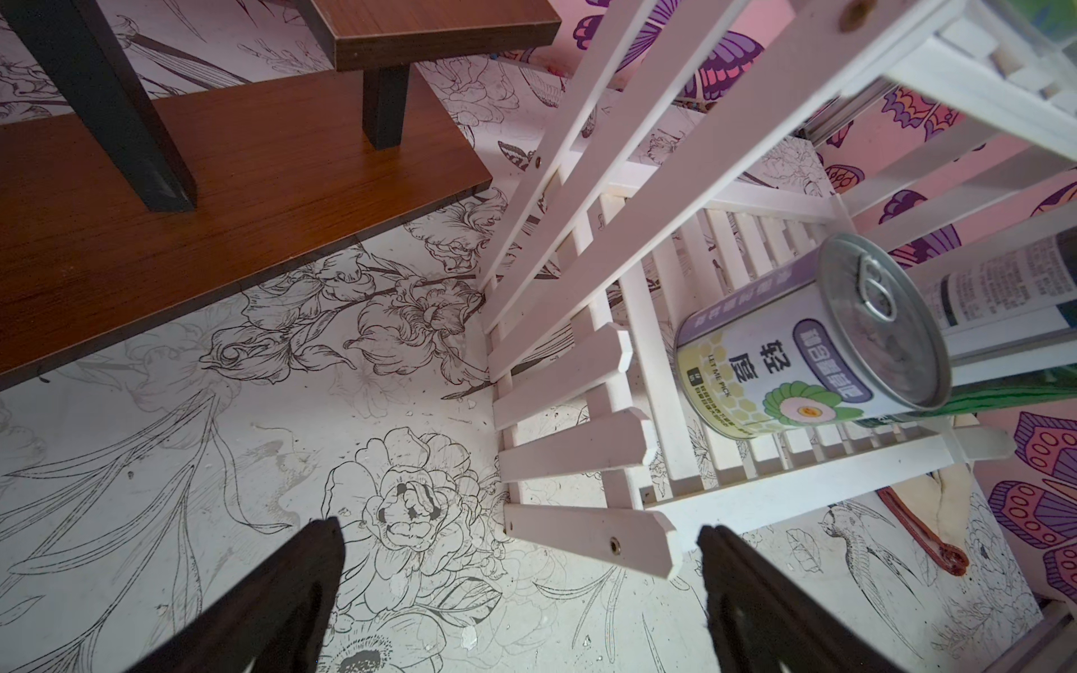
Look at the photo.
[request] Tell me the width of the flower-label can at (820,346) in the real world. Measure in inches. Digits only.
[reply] 3
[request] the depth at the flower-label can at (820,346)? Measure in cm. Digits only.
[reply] 15
